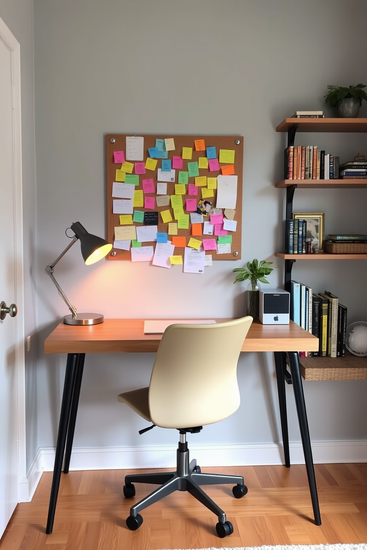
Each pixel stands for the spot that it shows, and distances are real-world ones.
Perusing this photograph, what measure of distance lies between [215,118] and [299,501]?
2.08m

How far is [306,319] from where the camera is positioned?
2.58 meters

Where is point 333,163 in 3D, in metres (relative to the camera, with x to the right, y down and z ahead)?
(0.81, -0.61, 2.52)

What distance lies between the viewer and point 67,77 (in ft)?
8.29

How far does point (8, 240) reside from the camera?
2.13 metres

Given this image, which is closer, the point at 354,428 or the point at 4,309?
the point at 4,309

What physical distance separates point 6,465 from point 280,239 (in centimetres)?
183

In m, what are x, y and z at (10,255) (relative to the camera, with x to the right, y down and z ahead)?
(-0.80, -0.09, 2.17)

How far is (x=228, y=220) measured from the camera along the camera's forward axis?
265 centimetres

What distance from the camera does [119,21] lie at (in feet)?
8.27

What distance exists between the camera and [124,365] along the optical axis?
2672mm

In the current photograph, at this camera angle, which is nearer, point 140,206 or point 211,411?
point 211,411

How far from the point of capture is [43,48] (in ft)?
8.20

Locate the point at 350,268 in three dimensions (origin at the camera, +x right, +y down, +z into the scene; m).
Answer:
(0.98, -0.04, 2.72)

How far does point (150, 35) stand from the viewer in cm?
254

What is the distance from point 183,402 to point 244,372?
846mm

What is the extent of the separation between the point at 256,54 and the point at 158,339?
1672mm

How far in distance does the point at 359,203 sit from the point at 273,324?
887 millimetres

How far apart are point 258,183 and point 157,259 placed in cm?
72

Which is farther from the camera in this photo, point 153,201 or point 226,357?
point 153,201

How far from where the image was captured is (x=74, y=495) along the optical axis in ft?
7.86
